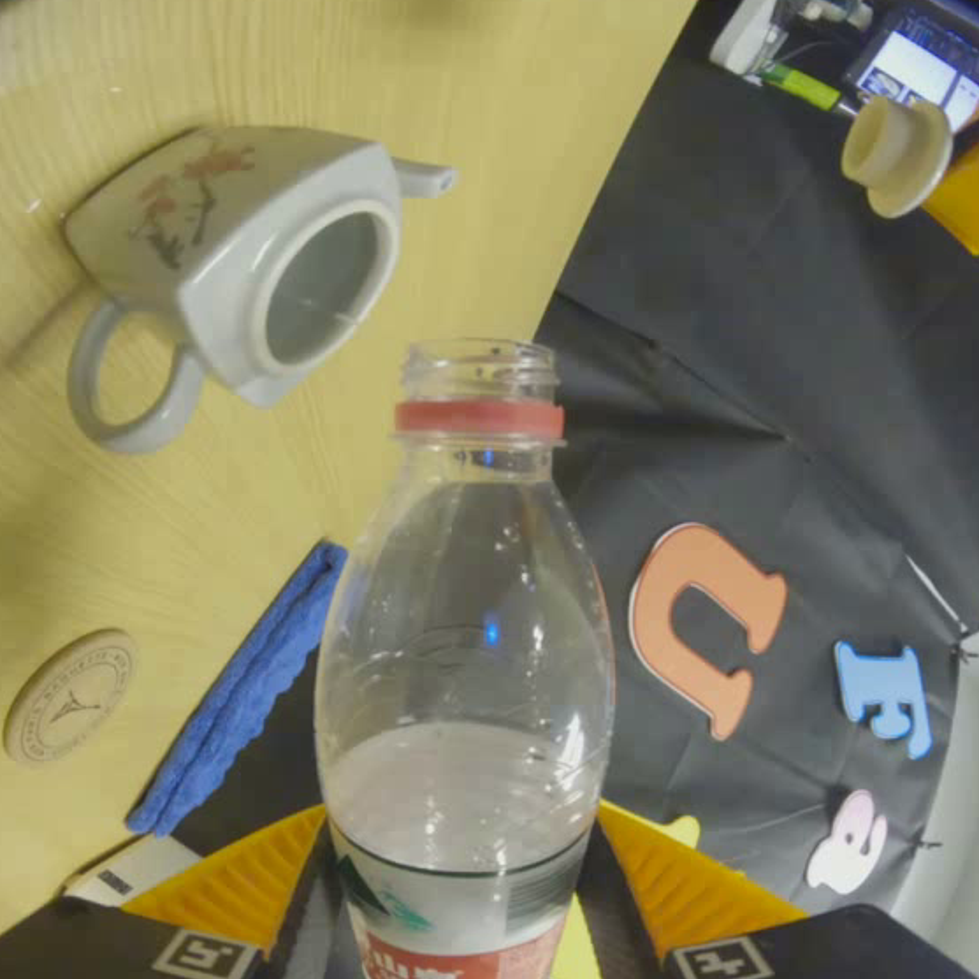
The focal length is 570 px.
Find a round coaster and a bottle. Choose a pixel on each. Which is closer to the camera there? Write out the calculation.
Round coaster: pixel (79, 661), depth ≈ 26.4 cm
Bottle: pixel (470, 640), depth ≈ 9.0 cm
Comparison: 9.0 < 26.4
Answer: bottle
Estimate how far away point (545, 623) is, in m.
0.092
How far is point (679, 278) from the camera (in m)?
0.865
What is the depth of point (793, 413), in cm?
98.3
